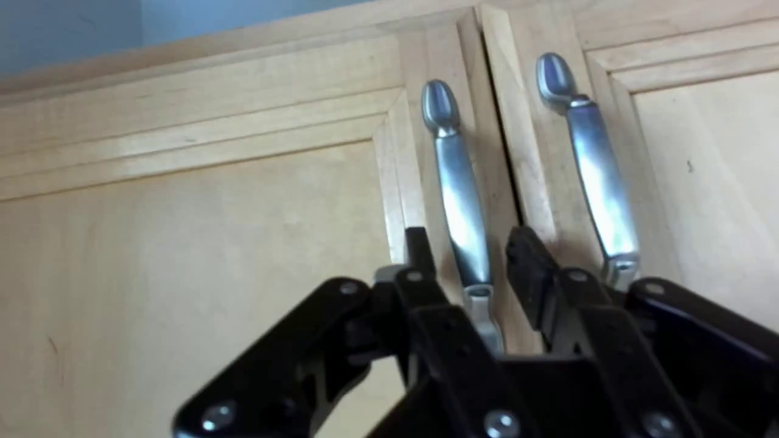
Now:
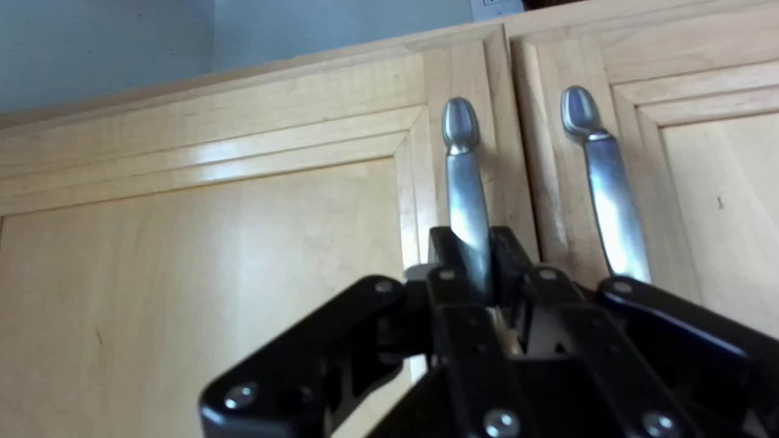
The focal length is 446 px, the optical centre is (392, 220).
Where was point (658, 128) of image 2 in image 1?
[630, 94]
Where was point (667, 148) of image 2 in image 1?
[639, 114]
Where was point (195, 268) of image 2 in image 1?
[151, 261]
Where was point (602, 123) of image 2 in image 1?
[578, 90]
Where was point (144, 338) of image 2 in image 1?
[98, 341]
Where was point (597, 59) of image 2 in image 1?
[570, 25]
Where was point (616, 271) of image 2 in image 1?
[605, 241]
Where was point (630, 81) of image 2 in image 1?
[602, 47]
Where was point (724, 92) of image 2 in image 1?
[690, 58]
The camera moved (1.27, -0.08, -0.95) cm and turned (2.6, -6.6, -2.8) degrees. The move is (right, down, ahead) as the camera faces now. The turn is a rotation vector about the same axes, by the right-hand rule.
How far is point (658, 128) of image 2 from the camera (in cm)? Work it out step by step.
In image 1: (630, 94)
Lens distortion: small
With the camera's turn undone = (630, 94) rotated by (-2.6, 6.6, 2.8) degrees = (703, 121)
Parallax in x = 703 − 658 = 45 px
Pixels from centre = 703 − 392 = 311 px
Depth = (focal length × move right − pixels from centre × move ahead) ÷ parallax = (446 × 1.27 − 311 × (-0.95)) ÷ 45 = (566.42 − (-295.45)) ÷ 45 = 861.87 ÷ 45 = 19.2 cm
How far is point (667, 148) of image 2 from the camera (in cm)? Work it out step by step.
In image 1: (639, 114)
Lens distortion: small
With the camera's turn undone = (639, 114) rotated by (-2.6, 6.6, 2.8) degrees = (713, 142)
Parallax in x = 713 − 667 = 46 px
Pixels from centre = 713 − 392 = 321 px
Depth = (focal length × move right − pixels from centre × move ahead) ÷ parallax = (446 × 1.27 − 321 × (-0.95)) ÷ 46 = (566.42 − (-304.95)) ÷ 46 = 871.37 ÷ 46 = 18.9 cm
